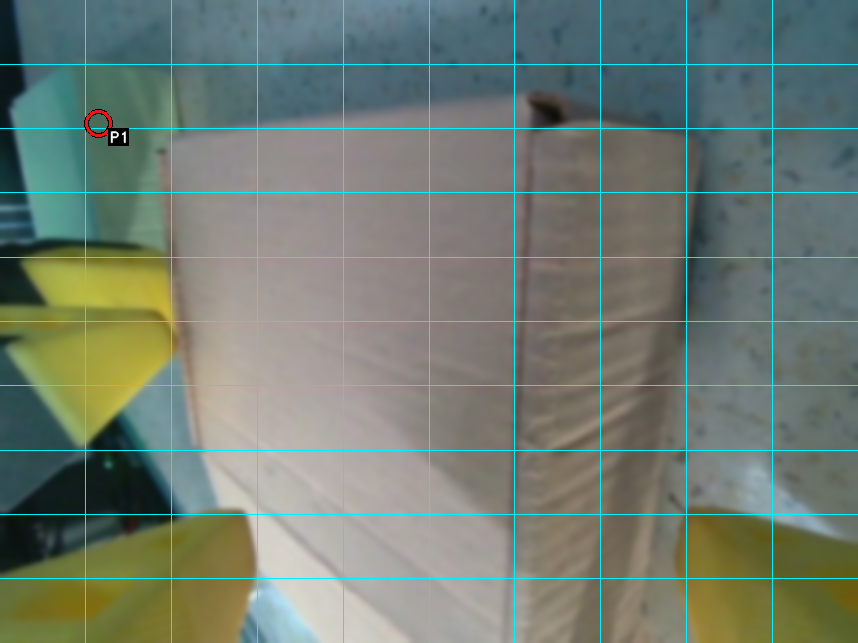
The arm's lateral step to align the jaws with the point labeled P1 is 153 millimeters left.
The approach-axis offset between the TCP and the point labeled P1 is 186 millimeters.
